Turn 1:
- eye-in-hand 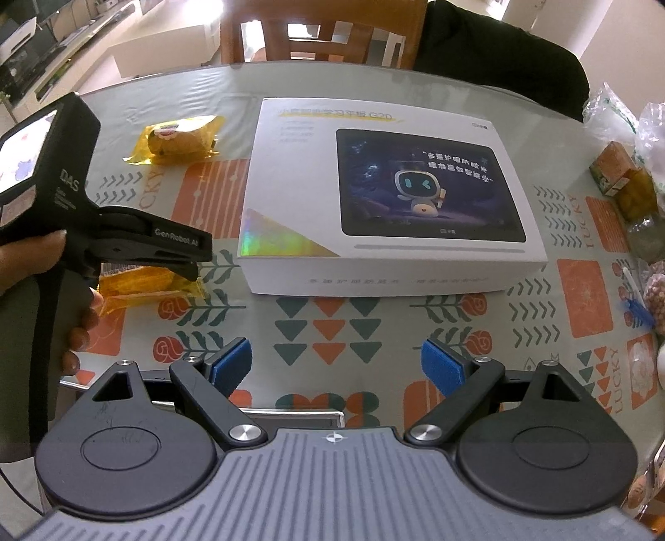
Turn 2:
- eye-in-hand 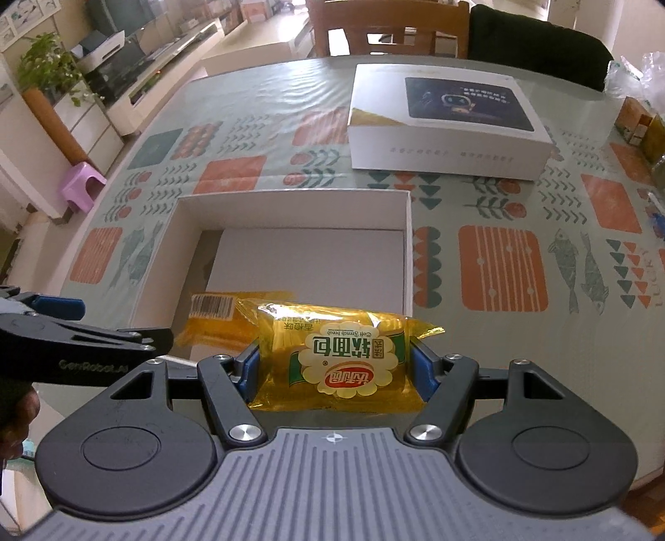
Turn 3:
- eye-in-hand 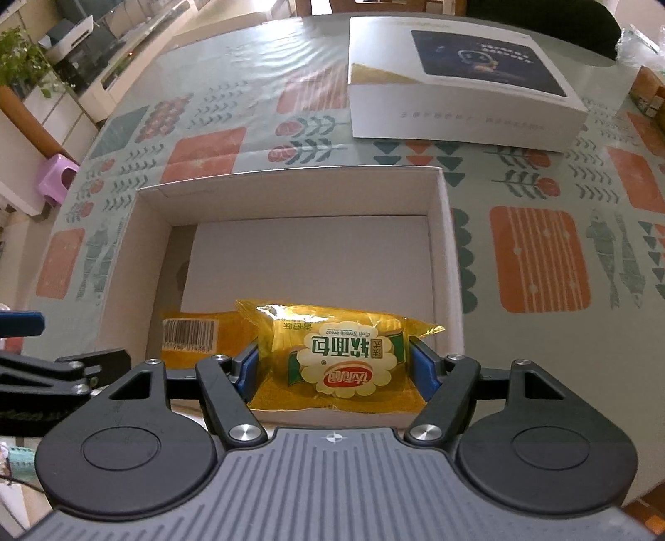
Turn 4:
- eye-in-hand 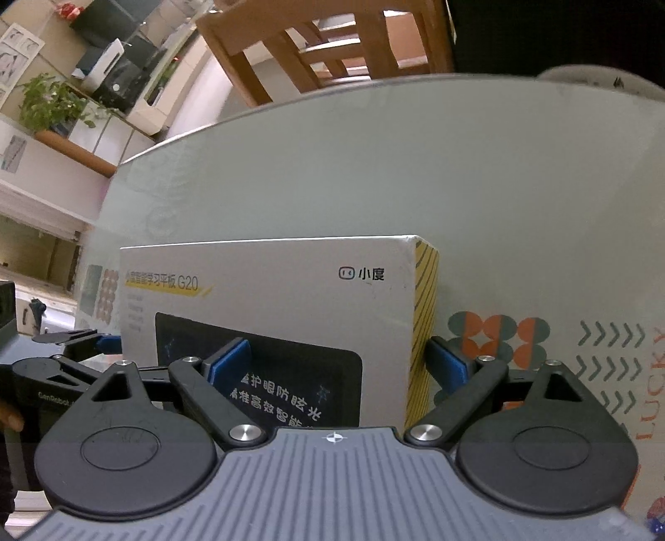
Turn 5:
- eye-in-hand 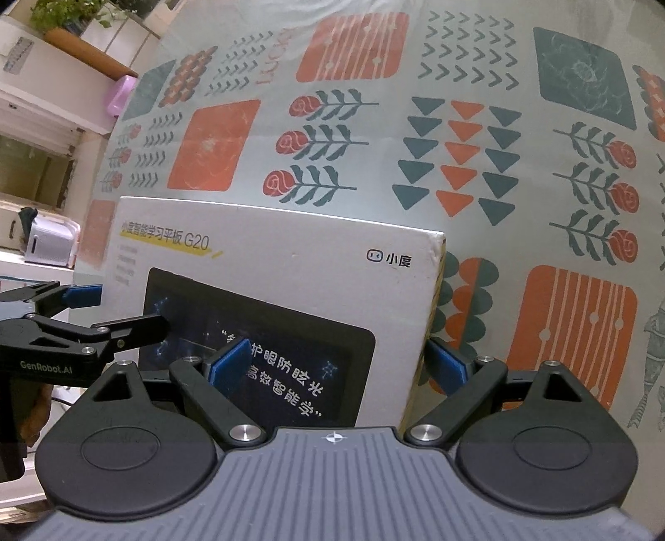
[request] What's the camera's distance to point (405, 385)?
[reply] 5.1 in
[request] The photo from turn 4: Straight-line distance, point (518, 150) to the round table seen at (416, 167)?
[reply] 3.7 in
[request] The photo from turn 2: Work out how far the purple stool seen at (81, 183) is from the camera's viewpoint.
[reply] 62.5 in
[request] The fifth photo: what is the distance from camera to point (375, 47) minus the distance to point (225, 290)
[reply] 3.4 in
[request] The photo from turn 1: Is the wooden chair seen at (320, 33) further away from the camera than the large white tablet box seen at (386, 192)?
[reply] yes
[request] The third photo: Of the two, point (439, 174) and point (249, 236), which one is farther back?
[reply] point (249, 236)
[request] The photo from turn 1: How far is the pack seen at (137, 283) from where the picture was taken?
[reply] 8.9 in
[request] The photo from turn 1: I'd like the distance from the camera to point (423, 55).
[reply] 19.5 in
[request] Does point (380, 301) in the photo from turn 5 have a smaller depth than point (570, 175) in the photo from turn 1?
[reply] yes
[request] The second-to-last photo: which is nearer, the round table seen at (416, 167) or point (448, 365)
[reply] point (448, 365)
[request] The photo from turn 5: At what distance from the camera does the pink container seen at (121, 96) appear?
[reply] 59.3 in
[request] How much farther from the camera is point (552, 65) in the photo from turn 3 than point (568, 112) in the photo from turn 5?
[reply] 2.7 in
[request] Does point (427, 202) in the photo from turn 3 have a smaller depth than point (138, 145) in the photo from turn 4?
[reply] yes
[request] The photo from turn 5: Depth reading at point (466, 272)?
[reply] 7.7 in
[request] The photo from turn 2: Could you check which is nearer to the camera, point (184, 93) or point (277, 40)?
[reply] point (184, 93)
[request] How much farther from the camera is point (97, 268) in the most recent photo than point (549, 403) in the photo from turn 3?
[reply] 11.5 in
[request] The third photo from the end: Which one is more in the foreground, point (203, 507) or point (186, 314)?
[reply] point (203, 507)
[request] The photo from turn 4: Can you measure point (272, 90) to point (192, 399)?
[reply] 75.2 in
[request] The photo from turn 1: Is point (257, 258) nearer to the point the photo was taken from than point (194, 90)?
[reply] yes
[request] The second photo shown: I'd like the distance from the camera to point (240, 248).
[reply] 13.3 in
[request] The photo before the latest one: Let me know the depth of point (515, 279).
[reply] 7.8 in
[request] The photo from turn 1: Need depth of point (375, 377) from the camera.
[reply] 9.7 in
